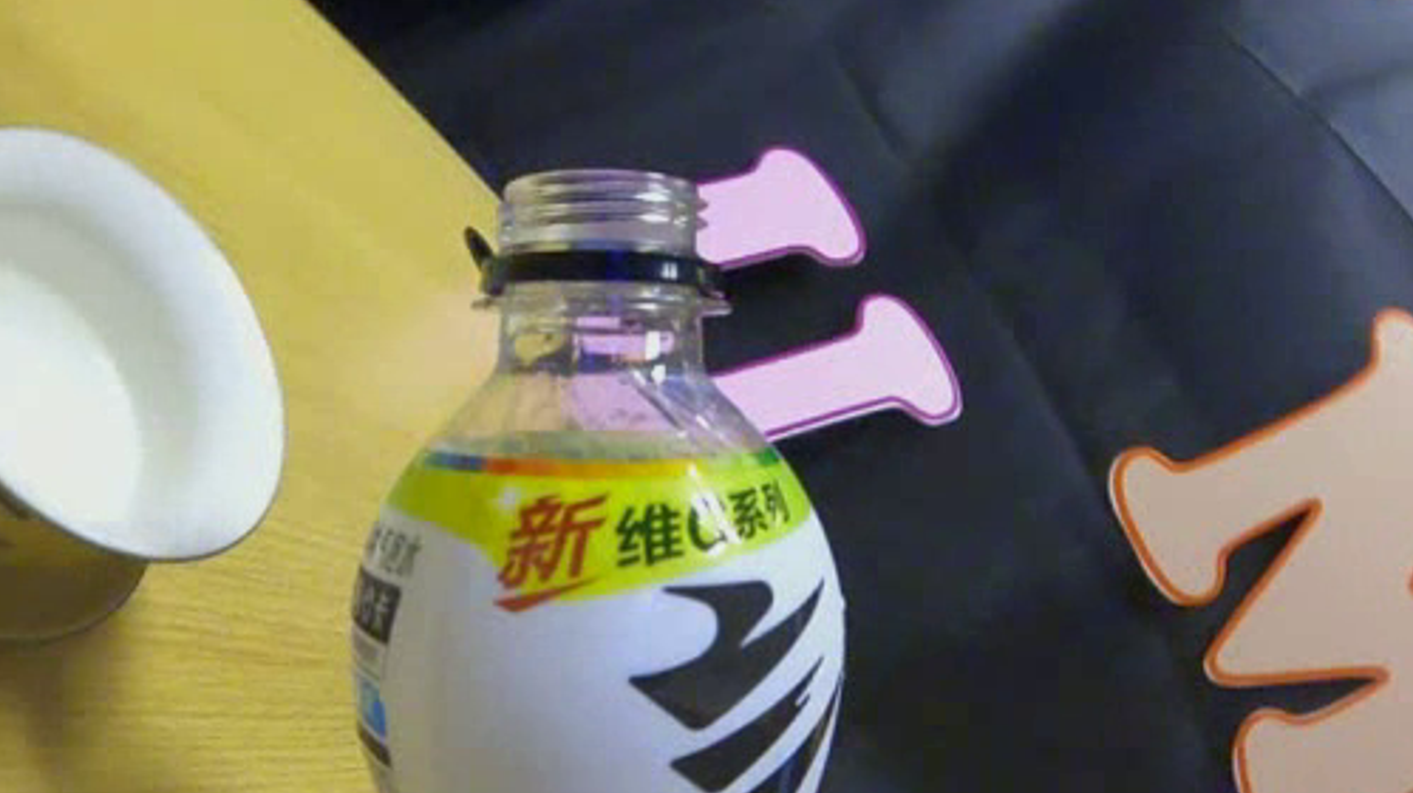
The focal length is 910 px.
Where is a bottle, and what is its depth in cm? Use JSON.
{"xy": [604, 698], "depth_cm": 8.5}
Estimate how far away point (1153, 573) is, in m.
0.556
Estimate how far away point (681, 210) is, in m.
0.101
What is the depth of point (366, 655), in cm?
9.6
